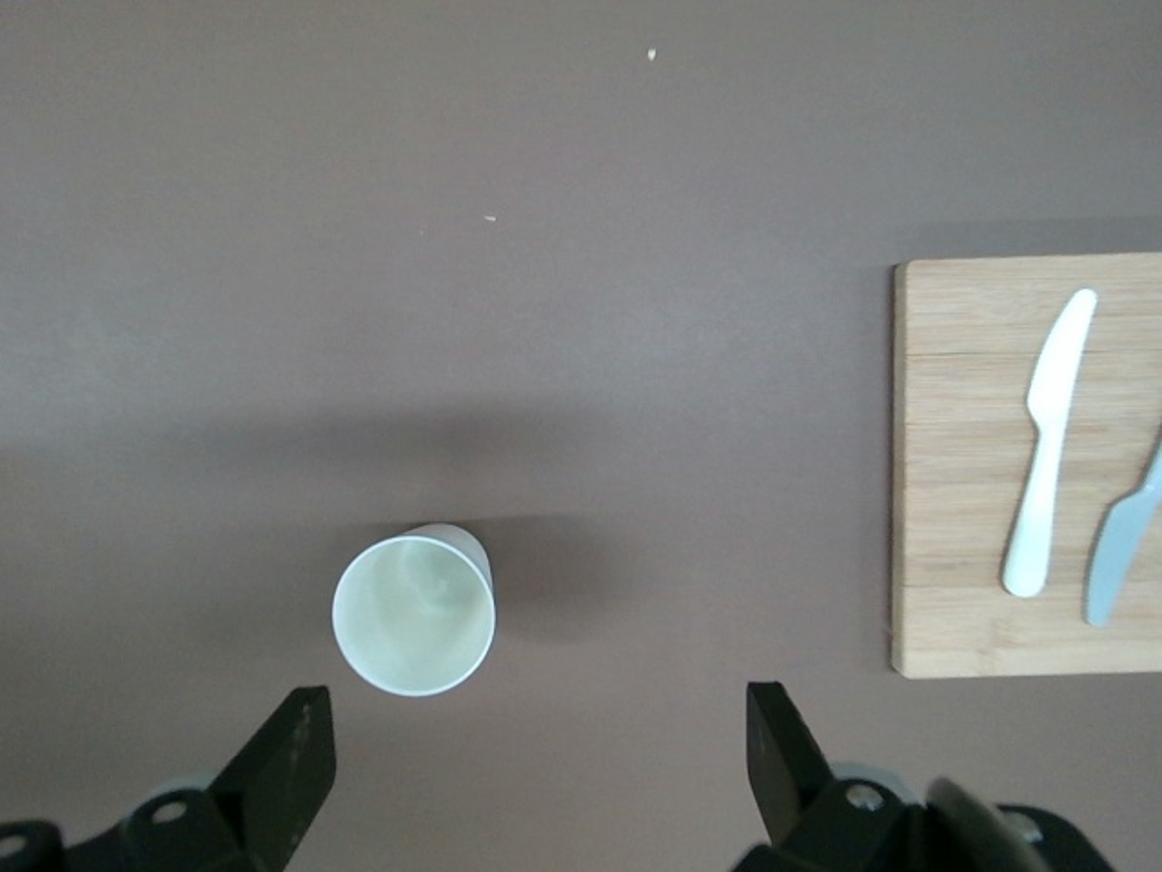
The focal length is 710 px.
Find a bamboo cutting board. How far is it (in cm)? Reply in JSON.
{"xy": [974, 318], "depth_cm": 38.6}
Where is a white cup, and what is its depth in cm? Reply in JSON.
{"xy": [413, 609], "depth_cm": 39.6}
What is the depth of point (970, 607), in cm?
39.9
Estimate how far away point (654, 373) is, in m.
0.40
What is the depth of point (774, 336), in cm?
39.9
